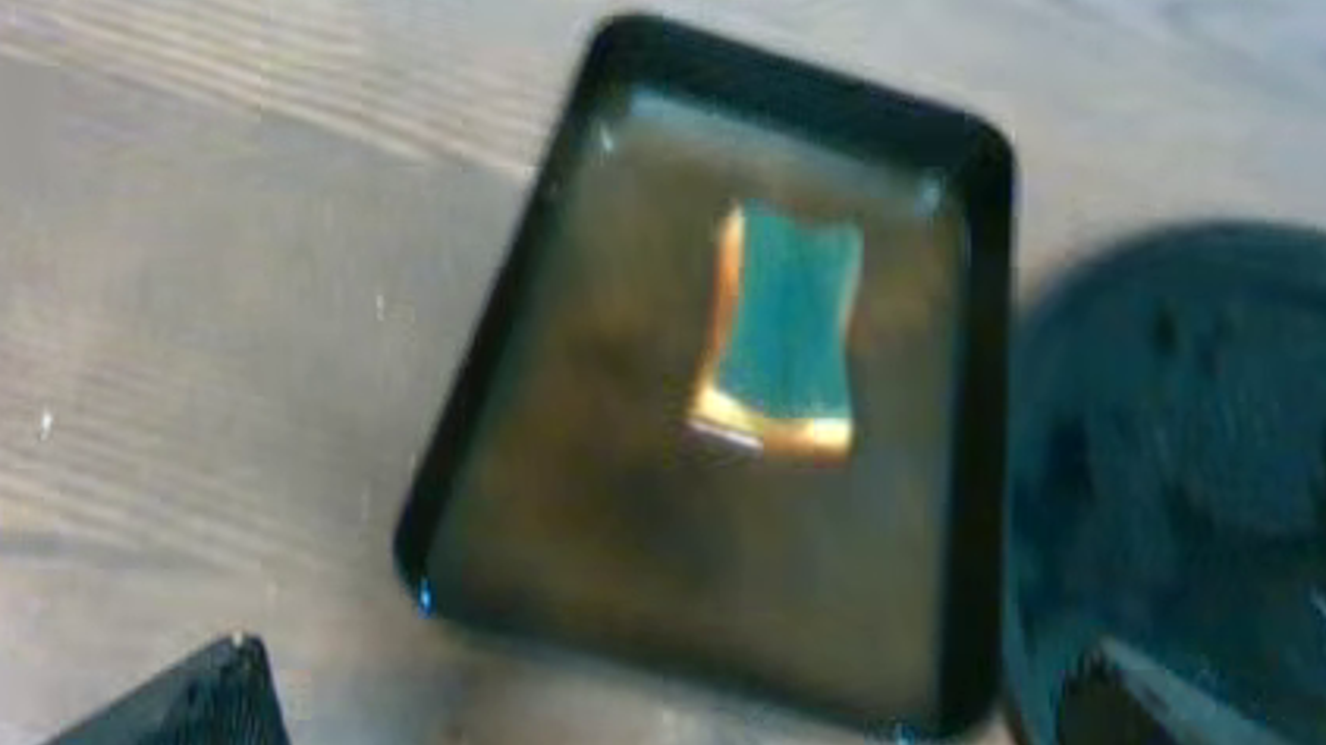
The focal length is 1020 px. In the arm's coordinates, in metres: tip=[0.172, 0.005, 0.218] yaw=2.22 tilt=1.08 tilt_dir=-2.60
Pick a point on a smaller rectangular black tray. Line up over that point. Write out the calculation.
Smaller rectangular black tray: at (573, 488)
Spot straight below the gripper: below the picture
Error right in the picture ≈ 0.013 m
Error up in the picture ≈ 0.131 m
Picture right, in the arm's axes = (cos(yaw), sin(yaw)) = (cos(2.22), sin(2.22)) = (-0.605, 0.797)
Picture up, in the arm's axes = (-sin(yaw), cos(yaw)) = (-0.797, -0.605)
Move = error right · picture right + error up · picture up = 0.013 · (-0.605, 0.797) + 0.131 · (-0.797, -0.605) = (-0.112, -0.069) m
Goal = tip + move = (0.172, 0.005) + (-0.112, -0.069) = (0.060, -0.064) m
Distance to move = √((-0.112)² + (-0.069)²) = 0.132 m
Lined up before moving (within 0.02 m)? 0.132 ≥ 0.02, so no
